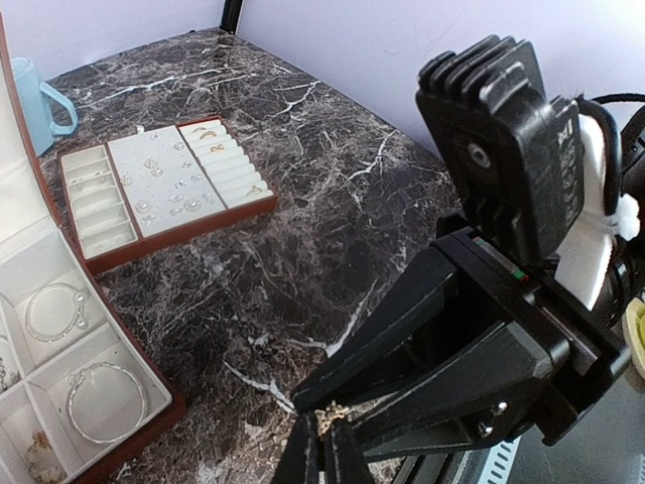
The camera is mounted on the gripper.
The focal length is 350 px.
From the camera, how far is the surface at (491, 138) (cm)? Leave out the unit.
6.0
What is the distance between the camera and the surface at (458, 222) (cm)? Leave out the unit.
14.3
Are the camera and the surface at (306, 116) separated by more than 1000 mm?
No
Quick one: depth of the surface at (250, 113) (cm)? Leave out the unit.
48.3
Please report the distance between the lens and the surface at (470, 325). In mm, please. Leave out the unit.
123
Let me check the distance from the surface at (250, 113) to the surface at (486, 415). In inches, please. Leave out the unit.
19.0
